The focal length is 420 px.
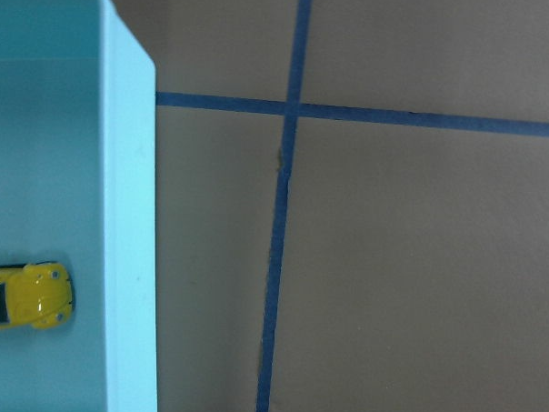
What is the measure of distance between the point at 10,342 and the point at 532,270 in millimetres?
409

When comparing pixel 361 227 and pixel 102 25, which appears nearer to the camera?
pixel 102 25

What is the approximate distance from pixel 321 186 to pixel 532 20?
0.632 feet

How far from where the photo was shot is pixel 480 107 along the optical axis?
308 millimetres

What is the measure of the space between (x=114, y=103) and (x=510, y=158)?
274 mm

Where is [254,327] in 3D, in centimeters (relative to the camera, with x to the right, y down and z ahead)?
(-1.6, 9.5, 32.6)

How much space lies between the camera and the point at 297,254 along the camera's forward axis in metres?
0.321

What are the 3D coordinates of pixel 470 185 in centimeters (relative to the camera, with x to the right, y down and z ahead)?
(14.5, -1.5, 31.2)

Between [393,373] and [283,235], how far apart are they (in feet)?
0.444

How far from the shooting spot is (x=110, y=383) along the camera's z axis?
244 mm

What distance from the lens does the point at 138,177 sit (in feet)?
0.943

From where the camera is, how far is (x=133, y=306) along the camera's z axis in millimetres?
285

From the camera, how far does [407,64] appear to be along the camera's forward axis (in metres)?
0.309

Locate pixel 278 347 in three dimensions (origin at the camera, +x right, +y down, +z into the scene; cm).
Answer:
(0.3, 11.0, 32.6)

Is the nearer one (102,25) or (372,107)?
(102,25)

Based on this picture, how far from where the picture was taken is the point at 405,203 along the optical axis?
0.315 meters

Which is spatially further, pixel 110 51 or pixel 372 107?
pixel 372 107

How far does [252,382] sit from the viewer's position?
32.9 cm

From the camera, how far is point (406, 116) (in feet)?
1.022

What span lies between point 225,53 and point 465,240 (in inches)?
8.97

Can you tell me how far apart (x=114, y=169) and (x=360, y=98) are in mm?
182
